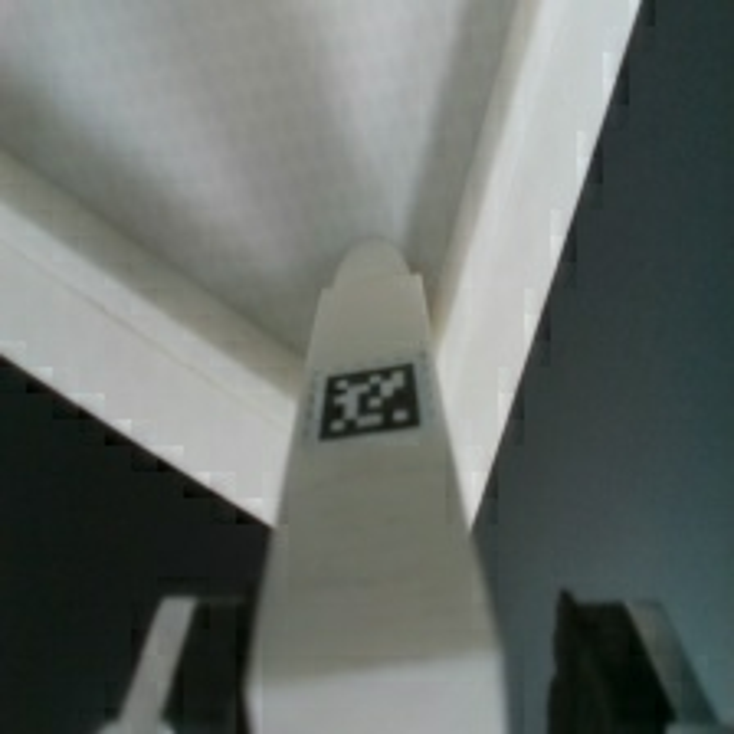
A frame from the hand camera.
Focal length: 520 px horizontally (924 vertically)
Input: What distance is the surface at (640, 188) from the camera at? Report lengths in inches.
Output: 7.4
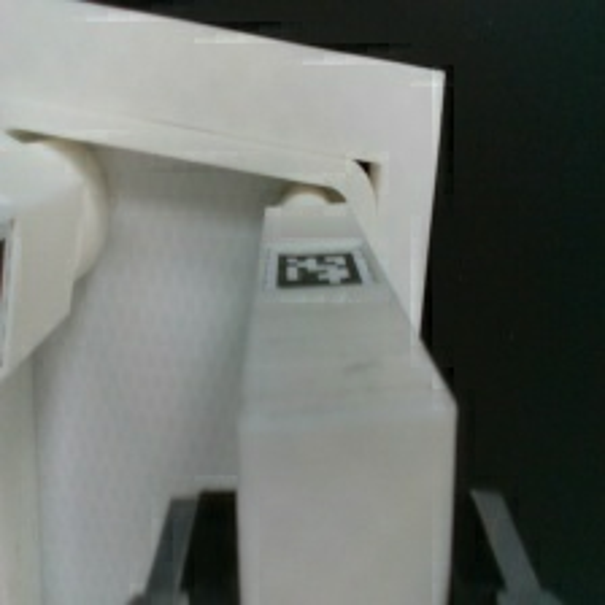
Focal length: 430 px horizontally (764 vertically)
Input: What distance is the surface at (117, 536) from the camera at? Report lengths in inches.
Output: 8.8
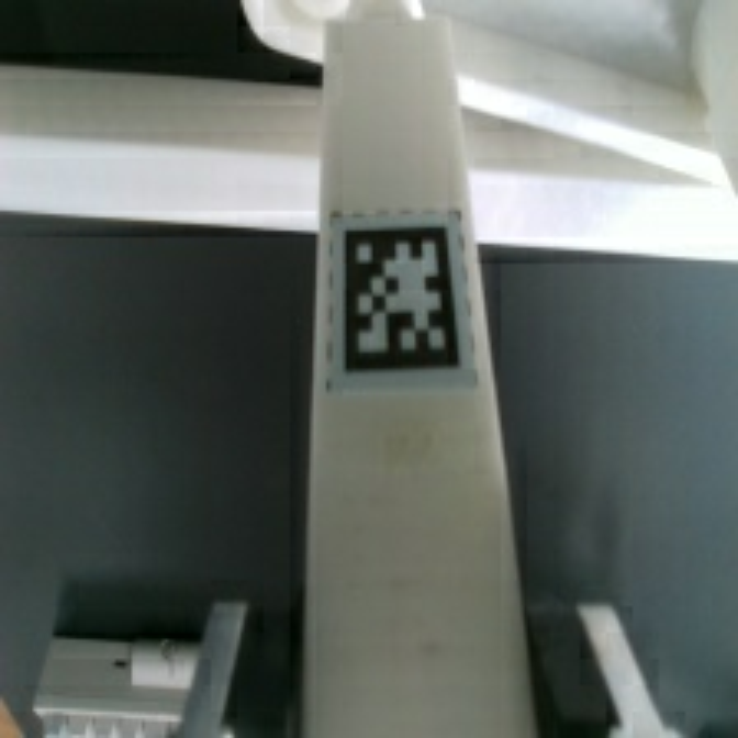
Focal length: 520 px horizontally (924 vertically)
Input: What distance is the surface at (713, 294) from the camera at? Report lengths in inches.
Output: 10.5
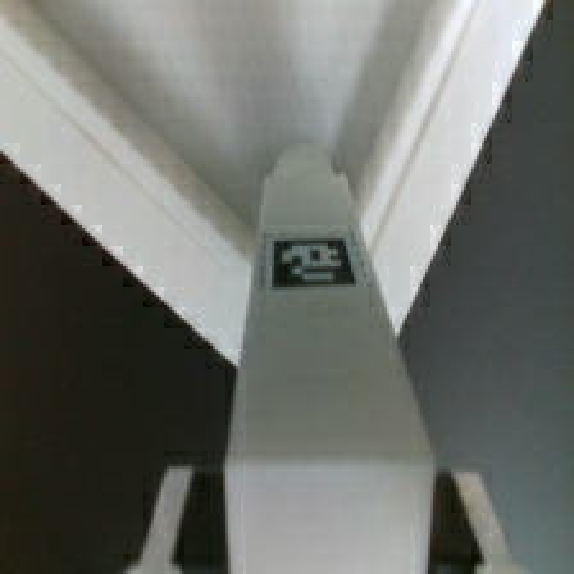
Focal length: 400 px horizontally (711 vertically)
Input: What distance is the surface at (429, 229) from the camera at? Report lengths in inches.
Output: 6.4
